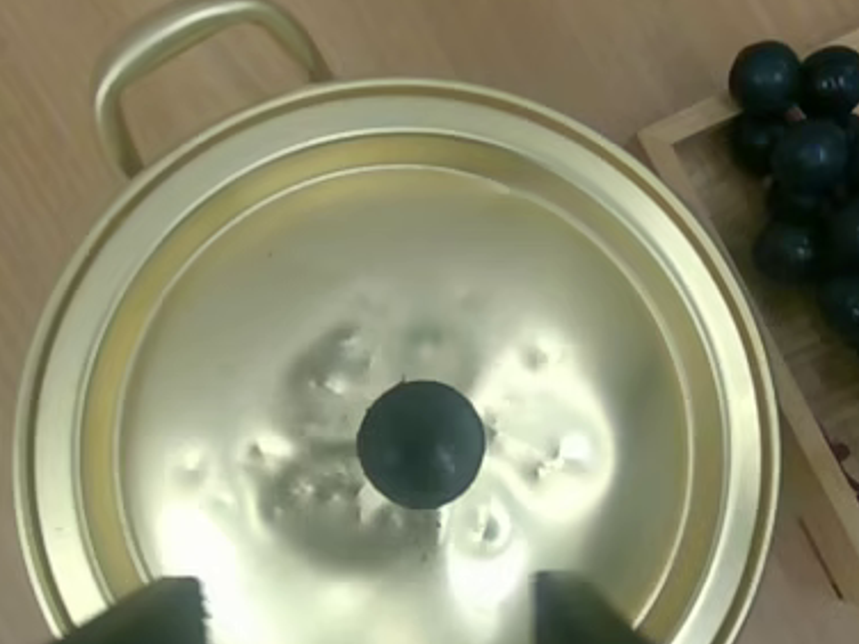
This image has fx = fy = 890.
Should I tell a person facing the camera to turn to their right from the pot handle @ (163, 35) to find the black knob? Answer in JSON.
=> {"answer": "no"}
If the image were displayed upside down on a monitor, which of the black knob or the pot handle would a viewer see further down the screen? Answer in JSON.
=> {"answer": "the pot handle"}
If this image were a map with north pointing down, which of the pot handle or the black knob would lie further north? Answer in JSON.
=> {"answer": "the black knob"}
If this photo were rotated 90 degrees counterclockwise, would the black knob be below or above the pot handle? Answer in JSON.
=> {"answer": "above"}
